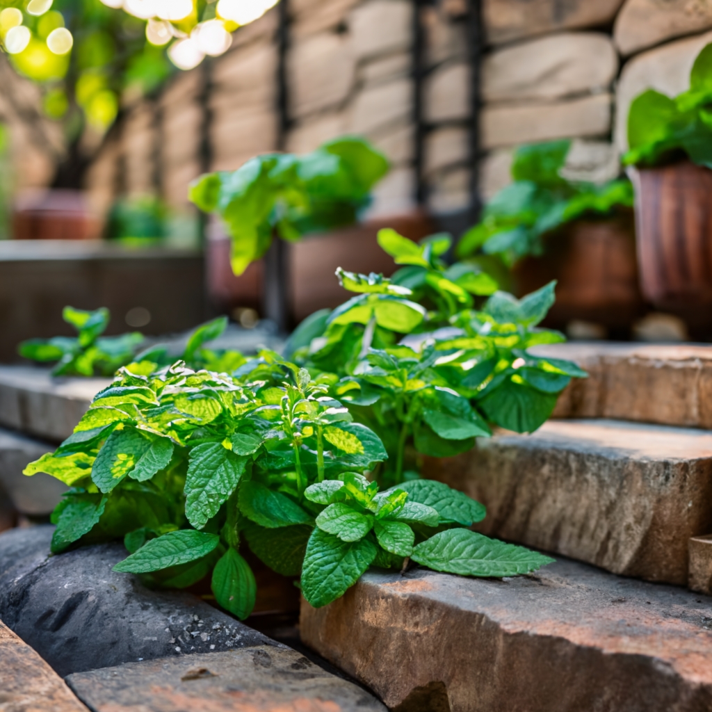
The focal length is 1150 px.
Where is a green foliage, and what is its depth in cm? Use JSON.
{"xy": [290, 195], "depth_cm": 184.5}
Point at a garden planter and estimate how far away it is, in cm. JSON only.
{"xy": [308, 264], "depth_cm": 191.7}
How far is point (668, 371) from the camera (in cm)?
135.0
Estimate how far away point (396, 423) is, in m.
1.293
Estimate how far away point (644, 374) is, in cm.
137.1
